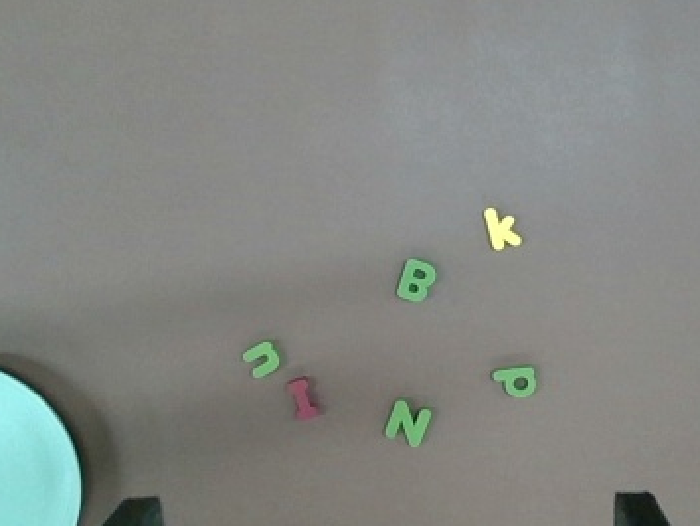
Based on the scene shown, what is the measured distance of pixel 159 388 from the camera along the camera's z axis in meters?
0.624

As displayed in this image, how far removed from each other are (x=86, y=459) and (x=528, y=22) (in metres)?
0.486

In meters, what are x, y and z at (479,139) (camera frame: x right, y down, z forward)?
(0.100, -0.096, 0.581)

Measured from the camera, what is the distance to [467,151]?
583mm

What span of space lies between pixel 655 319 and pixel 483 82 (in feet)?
0.756

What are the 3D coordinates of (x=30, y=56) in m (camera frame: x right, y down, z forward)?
(-0.241, -0.158, 0.605)

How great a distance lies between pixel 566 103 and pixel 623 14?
81 mm

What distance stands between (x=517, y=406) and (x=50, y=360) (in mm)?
367

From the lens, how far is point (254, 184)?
0.600 metres

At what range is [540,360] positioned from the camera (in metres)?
0.595

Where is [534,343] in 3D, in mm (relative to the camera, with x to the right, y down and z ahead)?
(146, 63, 594)

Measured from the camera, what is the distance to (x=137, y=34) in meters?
0.596

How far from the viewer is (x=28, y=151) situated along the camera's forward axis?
613 mm

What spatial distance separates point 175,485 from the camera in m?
0.632

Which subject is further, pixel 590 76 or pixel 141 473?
pixel 141 473

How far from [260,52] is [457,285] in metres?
0.235

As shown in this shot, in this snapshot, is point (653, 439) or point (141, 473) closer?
point (653, 439)

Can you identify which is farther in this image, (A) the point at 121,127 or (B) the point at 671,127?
(A) the point at 121,127

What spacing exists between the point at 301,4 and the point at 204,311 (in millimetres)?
248

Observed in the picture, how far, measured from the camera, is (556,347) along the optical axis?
593mm

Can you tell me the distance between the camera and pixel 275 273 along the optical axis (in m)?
0.606
